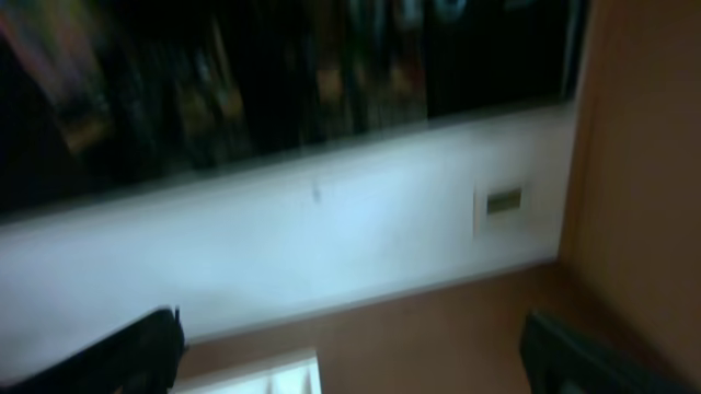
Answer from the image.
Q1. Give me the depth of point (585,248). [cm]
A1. 81.8 centimetres, roughly.

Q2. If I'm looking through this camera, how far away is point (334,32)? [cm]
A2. It's about 61.2 centimetres away.

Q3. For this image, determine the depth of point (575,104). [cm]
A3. Around 72.2 centimetres.

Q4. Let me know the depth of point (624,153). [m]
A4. It's about 0.659 metres away.

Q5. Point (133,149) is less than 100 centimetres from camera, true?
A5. yes

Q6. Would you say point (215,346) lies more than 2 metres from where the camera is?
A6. no

